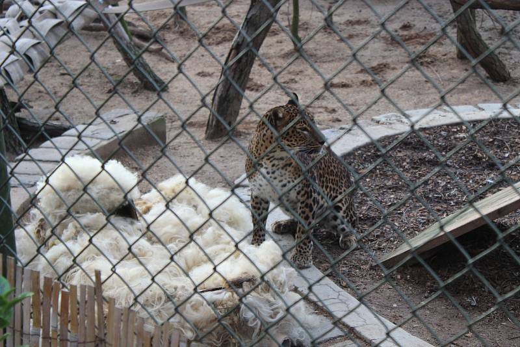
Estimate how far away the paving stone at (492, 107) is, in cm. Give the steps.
Opposite edges: (479, 107), (511, 106)
Real span ≈ 36.4 cm
Apparent span = √((511 − 479)² + (107 − 106)²) = 32 px
Focal length ≈ 610 px
Distance = focal length × real span ÷ apparent span = 610 × 36.4 ÷ 32 = 693.9 cm
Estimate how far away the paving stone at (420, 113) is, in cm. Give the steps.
Opposite edges: (406, 114), (431, 110)
Real span ≈ 29.1 cm
Apparent span = √((431 − 406)² + (114 − 110)²) = 25 px
Distance = focal length × real span ÷ apparent span = 610 × 29.1 ÷ 25 = 710.0 cm
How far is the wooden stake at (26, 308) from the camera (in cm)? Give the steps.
Opposite edges: (27, 270), (26, 344)
Real span ≈ 34.0 cm
Apparent span = √((27 − 26)² + (344 − 270)²) = 74 px
Distance = focal length × real span ÷ apparent span = 610 × 34.0 ÷ 74 = 280.3 cm
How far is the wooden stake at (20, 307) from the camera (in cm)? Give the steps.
Opposite edges: (21, 267), (20, 345)
Real span ≈ 35.9 cm
Apparent span = √((21 − 20)² + (345 − 267)²) = 78 px
Distance = focal length × real span ÷ apparent span = 610 × 35.9 ÷ 78 = 280.8 cm
